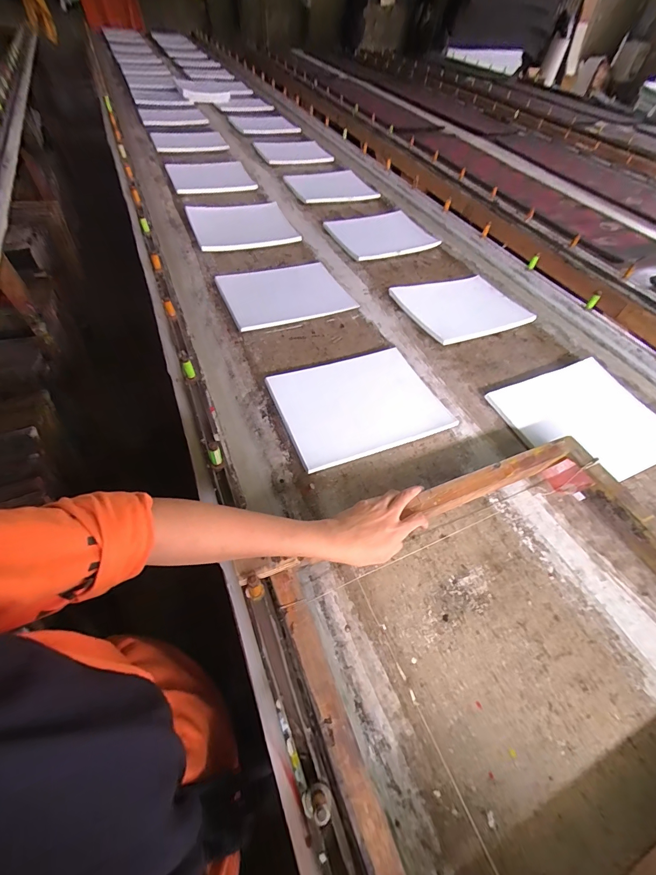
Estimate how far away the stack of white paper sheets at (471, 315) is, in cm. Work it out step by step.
Edge pixels: (389, 288), (535, 319)
Physical size ≈ 35.7 cm
Size in pixels = √((535 − 389)² + (319 − 288)²) = 149 px
Focal length ≈ 350 px
Depth = focal length × physical size ÷ size in pixels = 350 × 35.7 ÷ 149 = 83.9 cm
